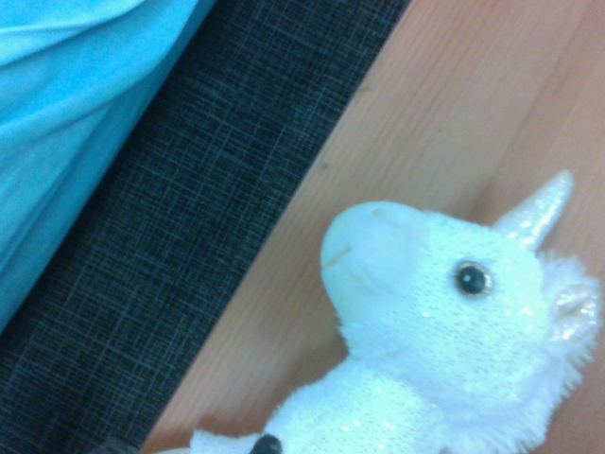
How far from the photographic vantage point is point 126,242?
0.653m

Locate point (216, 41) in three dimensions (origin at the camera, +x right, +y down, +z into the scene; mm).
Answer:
(-103, -210, 671)

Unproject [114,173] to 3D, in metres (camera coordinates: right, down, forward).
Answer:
(-0.217, -0.054, 0.660)

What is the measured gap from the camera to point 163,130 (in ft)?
2.176

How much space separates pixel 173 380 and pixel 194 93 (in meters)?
0.327

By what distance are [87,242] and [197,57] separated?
247mm

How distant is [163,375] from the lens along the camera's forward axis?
639mm

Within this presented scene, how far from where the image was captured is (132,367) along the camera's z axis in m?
0.641

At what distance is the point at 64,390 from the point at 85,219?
19.0 centimetres

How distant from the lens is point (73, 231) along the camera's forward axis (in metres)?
0.654

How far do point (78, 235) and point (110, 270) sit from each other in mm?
55

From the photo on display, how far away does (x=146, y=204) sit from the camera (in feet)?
2.154

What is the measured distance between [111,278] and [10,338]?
0.421ft

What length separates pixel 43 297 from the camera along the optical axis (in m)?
0.650

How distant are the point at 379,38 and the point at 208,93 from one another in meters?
0.208

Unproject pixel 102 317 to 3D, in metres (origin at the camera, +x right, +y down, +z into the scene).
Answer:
(-0.226, 0.108, 0.647)

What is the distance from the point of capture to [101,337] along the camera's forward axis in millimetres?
645

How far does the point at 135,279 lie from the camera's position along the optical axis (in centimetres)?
64.9
